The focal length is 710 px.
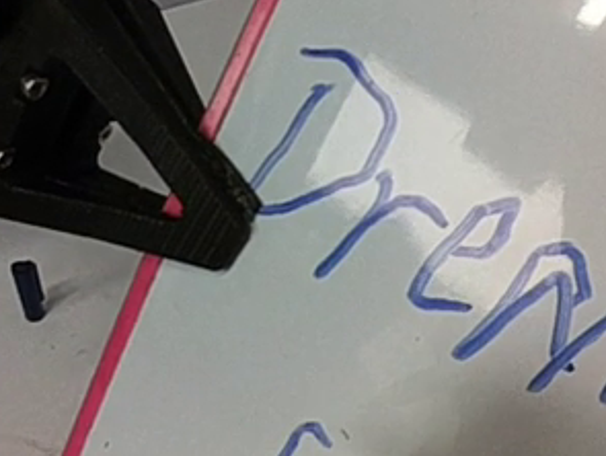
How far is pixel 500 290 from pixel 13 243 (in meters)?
0.338

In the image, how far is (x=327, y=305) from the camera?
16.3cm

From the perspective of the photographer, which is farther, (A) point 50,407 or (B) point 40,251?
(B) point 40,251

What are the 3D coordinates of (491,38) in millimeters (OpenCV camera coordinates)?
(41, -40, 145)

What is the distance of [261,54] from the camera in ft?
0.548

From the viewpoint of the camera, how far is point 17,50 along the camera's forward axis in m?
0.155

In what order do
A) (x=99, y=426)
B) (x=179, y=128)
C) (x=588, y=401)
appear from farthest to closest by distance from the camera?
(x=99, y=426) → (x=179, y=128) → (x=588, y=401)

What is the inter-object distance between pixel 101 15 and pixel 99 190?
0.047 metres

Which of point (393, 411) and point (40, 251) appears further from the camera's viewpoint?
point (40, 251)

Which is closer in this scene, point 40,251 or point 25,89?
point 25,89

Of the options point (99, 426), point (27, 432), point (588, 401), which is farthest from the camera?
point (27, 432)

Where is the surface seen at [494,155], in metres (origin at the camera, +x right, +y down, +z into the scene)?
(0.041, -0.015, 0.147)

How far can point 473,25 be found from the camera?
0.147 m

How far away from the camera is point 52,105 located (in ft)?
0.555

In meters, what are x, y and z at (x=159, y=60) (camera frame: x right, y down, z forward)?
(-0.037, -0.043, 0.177)

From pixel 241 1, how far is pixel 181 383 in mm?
525

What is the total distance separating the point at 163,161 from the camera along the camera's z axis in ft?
0.532

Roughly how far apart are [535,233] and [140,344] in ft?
0.345

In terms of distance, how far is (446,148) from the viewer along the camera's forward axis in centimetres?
15.1

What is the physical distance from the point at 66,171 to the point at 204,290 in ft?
0.175

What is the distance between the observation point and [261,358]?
0.559ft

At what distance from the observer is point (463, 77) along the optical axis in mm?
148

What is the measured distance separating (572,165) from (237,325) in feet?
0.287
